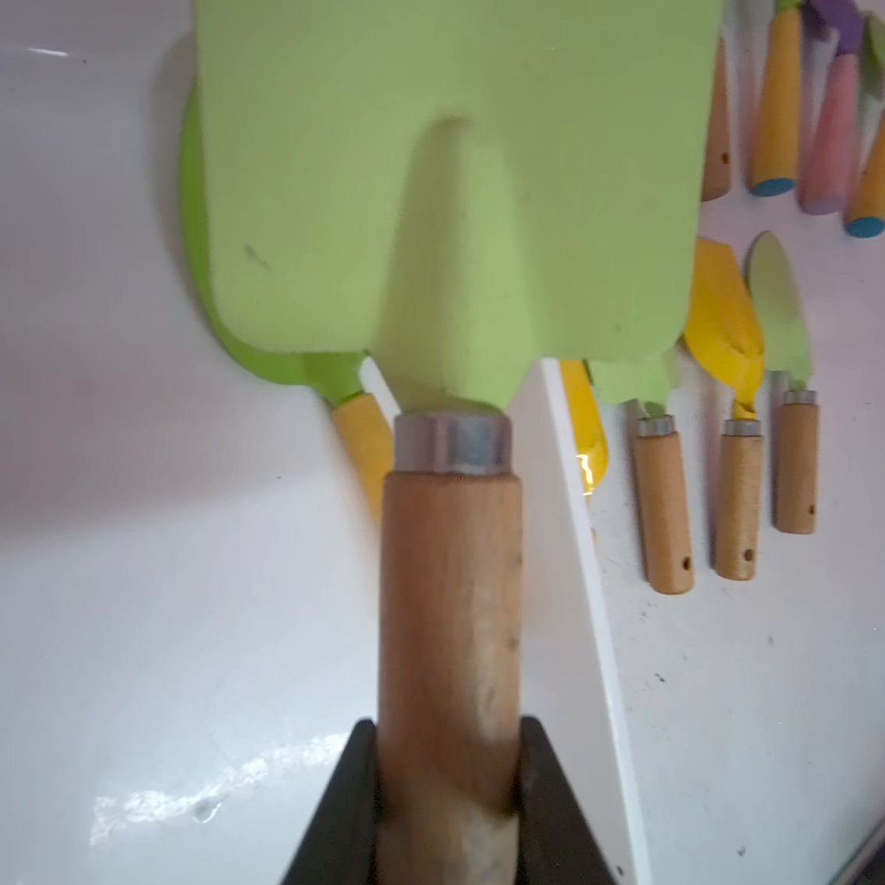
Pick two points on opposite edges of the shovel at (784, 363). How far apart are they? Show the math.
Actual span ≈ 19.2 cm
Endpoints: (771, 233), (803, 533)
Span in pixels = sqrt((803 - 771)^2 + (533 - 233)^2) = 302 px
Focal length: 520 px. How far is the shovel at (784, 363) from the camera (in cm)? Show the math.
Depth = focal length * actual span / span in pixels = 520 * 19.2 / 302 = 33.1 cm
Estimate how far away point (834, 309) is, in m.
0.401
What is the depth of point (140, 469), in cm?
16.0
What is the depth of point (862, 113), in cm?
43.2
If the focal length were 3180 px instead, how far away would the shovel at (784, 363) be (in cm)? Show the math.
Depth = focal length * actual span / span in pixels = 3180 * 19.2 / 302 = 202.2 cm
